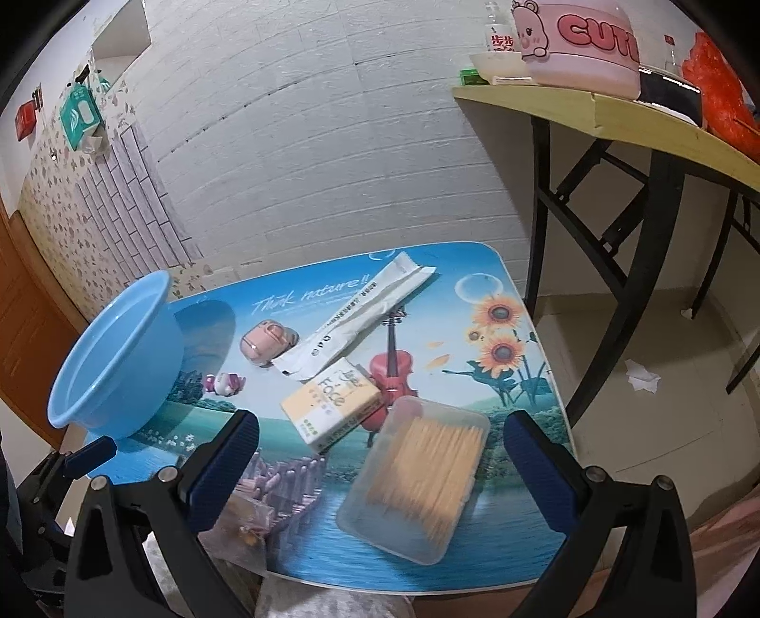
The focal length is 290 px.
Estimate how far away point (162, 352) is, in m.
0.245
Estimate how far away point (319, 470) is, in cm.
18.0
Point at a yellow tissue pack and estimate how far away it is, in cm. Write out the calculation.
Location: (330, 403)
Edges: (297, 431), (367, 376)
Size in pixels = sqrt((367 - 297)^2 + (431 - 376)^2) = 89 px
Physical size ≈ 6.3 cm
Depth = focal length * physical size / size in pixels = 290 * 6.3 / 89 = 20.5 cm
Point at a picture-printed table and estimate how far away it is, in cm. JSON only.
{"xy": [494, 281], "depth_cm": 28.4}
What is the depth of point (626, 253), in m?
0.661
